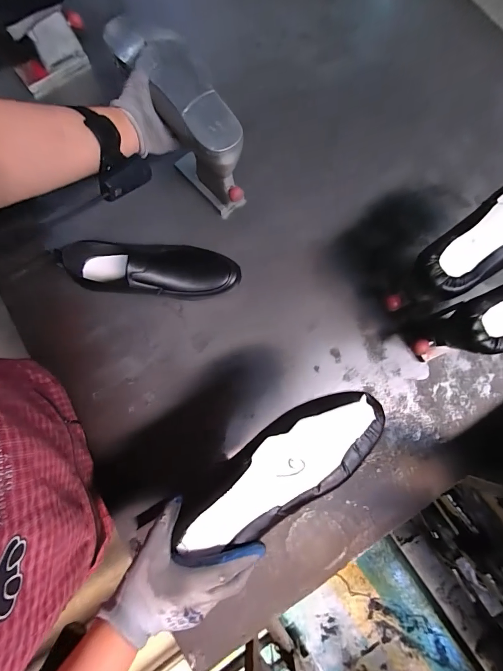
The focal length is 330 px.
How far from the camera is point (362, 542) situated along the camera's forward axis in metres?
0.52

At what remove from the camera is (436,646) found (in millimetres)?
1105

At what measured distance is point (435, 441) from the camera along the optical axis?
550 mm

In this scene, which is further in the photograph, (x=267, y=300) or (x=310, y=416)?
(x=267, y=300)

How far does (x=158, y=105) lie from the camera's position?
19.21 inches

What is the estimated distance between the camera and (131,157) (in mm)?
436

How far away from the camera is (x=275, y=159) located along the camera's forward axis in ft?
2.28

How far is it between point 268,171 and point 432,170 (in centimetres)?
31.7

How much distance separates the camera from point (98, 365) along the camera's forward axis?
57.8 cm

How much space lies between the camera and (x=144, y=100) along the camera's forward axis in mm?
460

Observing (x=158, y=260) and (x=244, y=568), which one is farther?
(x=158, y=260)

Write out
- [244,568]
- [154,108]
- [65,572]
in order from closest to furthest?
[65,572]
[244,568]
[154,108]

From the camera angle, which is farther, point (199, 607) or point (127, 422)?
point (127, 422)

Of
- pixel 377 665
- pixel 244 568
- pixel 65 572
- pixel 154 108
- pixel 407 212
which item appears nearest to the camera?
pixel 65 572

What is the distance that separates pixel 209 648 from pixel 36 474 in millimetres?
426

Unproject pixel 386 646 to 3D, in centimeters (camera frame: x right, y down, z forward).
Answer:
(45.6, 105.0, 110.6)

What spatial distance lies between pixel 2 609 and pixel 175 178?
65.5cm

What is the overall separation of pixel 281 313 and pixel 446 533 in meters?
0.85

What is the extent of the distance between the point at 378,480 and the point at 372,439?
0.700ft

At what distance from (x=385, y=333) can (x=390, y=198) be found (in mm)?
258

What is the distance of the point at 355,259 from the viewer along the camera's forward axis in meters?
0.60

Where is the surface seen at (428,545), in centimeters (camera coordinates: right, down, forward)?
(55.7, 66.1, 103.2)

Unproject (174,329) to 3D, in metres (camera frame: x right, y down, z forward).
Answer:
(-0.136, -0.011, 0.579)
